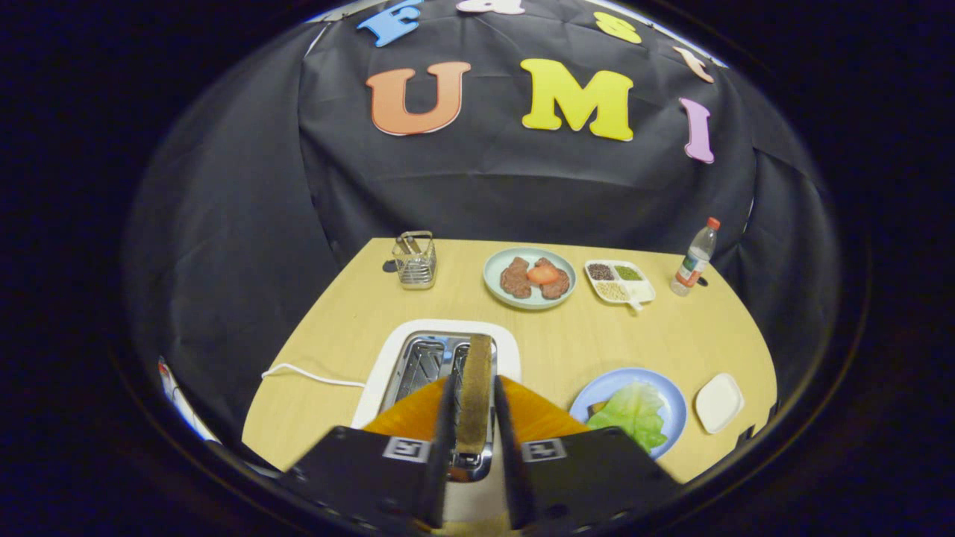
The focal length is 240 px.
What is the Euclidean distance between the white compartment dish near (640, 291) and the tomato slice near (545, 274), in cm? 24.1 cm.
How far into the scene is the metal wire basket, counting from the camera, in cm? 47.7 cm.
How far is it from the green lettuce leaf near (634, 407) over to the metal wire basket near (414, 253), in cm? 50.4 cm.
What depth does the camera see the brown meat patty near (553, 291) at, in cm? 48.5 cm.
